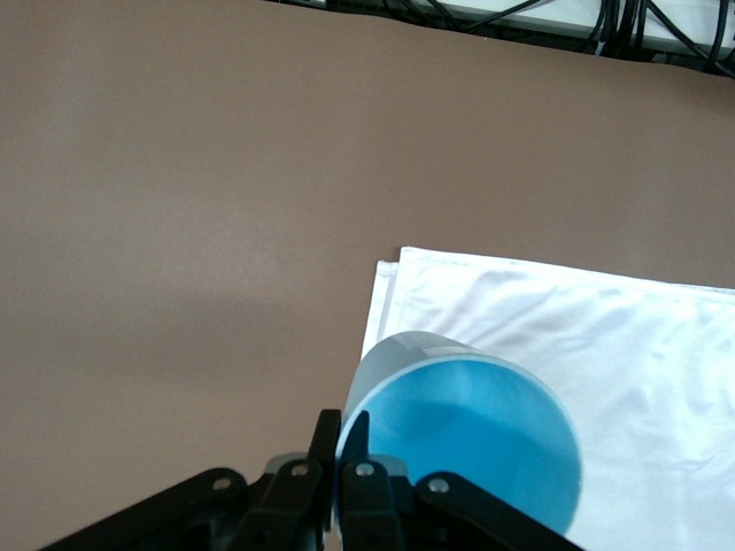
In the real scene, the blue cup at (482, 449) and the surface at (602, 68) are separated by 36 cm, point to point.
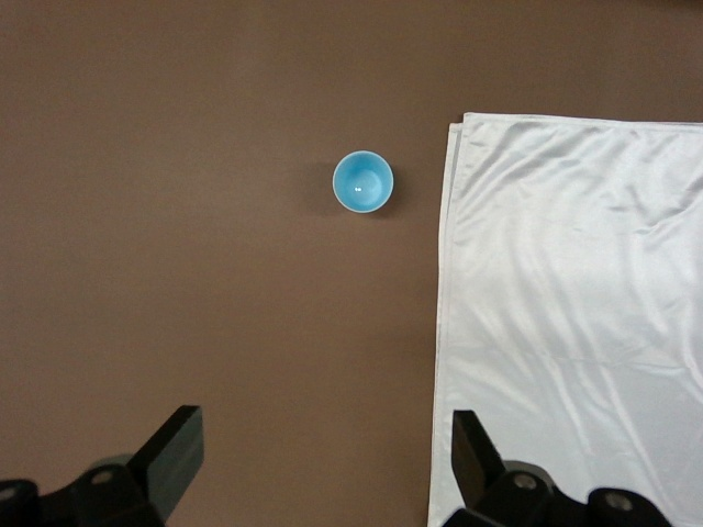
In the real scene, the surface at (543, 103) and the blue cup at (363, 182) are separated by 28 cm, point to point.
